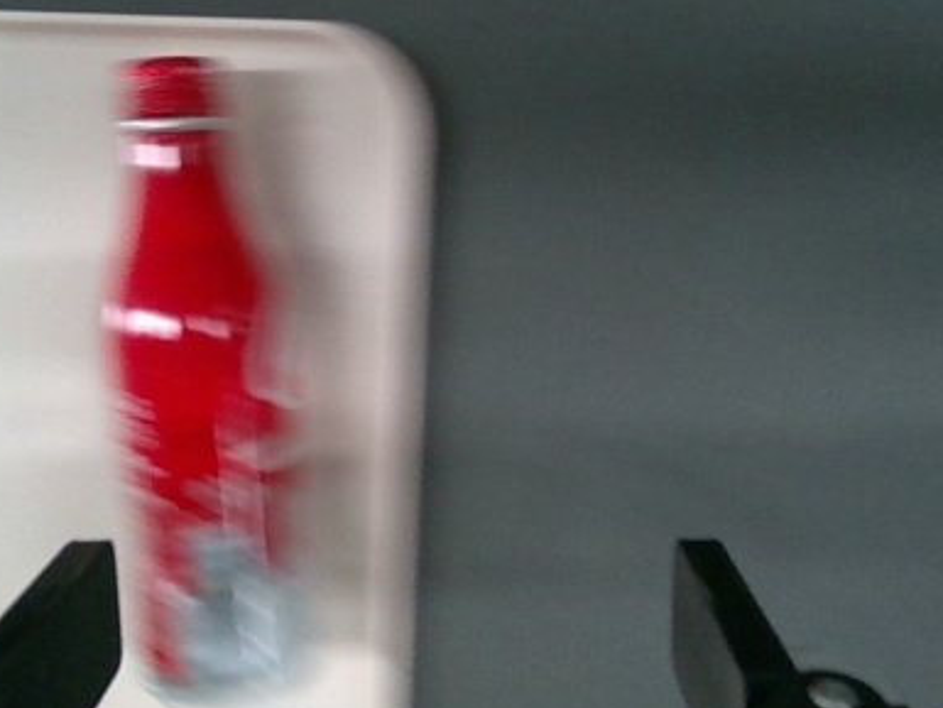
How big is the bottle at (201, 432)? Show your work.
True span ≈ 19.2 cm
Edges: (166, 57), (226, 691)
Span in pixels = √((226 - 166)² + (691 - 57)²) = 637 px
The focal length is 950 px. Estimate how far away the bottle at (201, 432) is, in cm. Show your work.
Distance = focal length · true span / span in pixels = 950 · 19.2 / 637 = 28.6 cm
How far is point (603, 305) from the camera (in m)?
0.30
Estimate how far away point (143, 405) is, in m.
0.28
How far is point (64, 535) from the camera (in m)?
0.32
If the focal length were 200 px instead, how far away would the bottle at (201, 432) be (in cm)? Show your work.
Distance = focal length · true span / span in pixels = 200 · 19.2 / 637 = 6.0 cm
